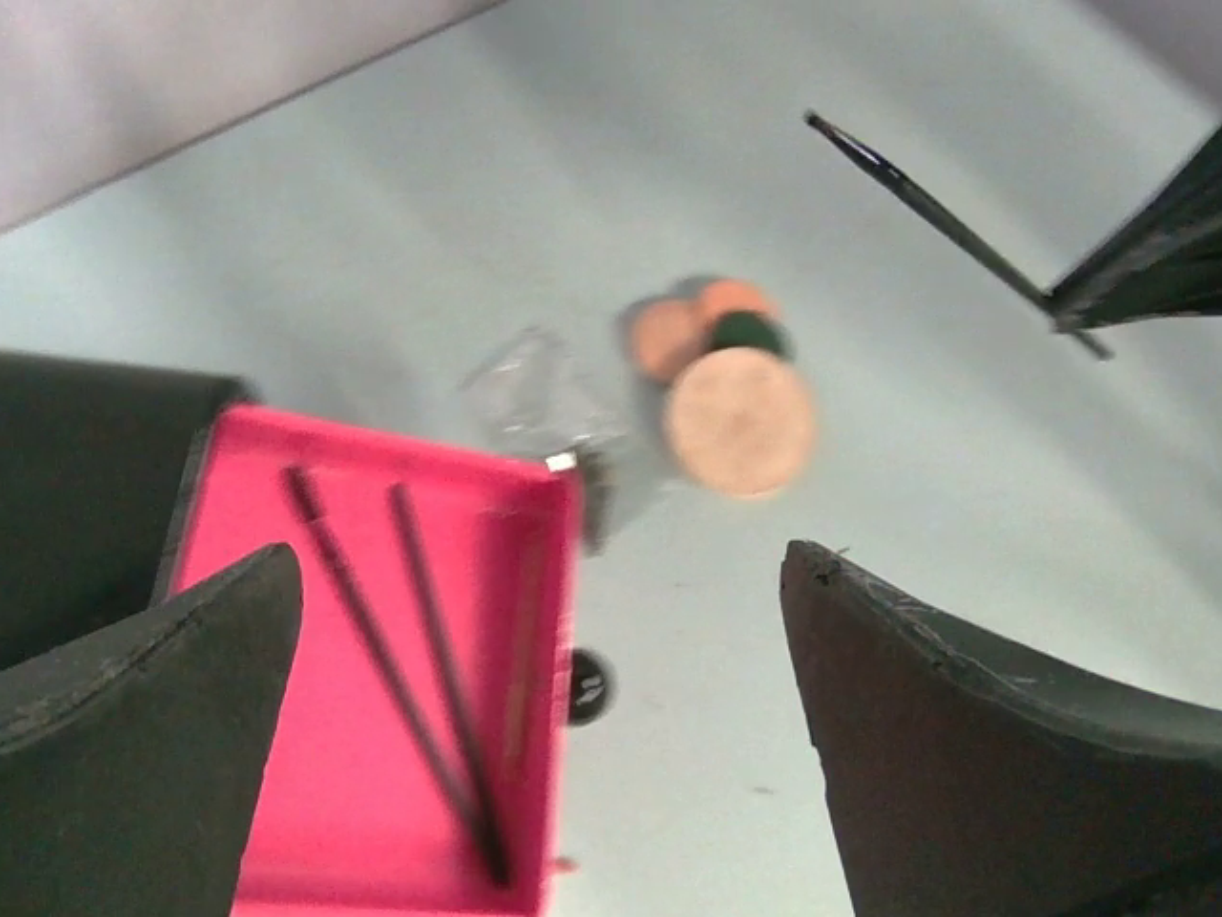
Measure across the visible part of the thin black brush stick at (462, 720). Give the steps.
True span ≈ 15.1 cm
Opposite edges: (395, 483), (501, 856)
Span in the image = √((501 − 395)² + (856 − 483)²) = 388 px
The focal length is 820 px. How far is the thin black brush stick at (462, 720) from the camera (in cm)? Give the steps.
Distance = focal length × true span / span in the image = 820 × 15.1 / 388 = 31.9 cm
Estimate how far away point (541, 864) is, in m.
0.29
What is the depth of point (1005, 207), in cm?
57.7
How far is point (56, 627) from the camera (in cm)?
25.3
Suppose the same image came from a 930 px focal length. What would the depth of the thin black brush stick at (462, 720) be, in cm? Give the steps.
Distance = focal length × true span / span in the image = 930 × 15.1 / 388 = 36.2 cm
